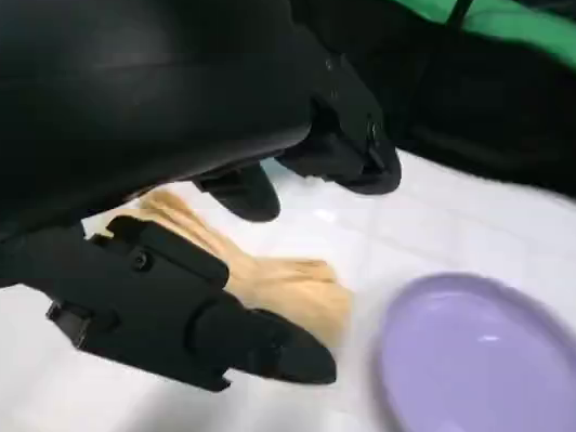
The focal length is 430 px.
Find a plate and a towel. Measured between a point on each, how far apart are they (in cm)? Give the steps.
Plate: pixel (497, 390), depth: about 34.5 cm
Towel: pixel (286, 292), depth: about 35.7 cm
Gap in the image plane: about 18.9 cm
Depth gap = 35.7 - 34.5 = 1.2 cm
Total distance = sqrt(gap in the image plane^2 + depth gap^2) = sqrt(18.9^2 + 1.2^2) = 18.9 cm
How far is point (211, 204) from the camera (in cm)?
40.3
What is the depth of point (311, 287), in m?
0.365
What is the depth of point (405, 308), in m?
0.371
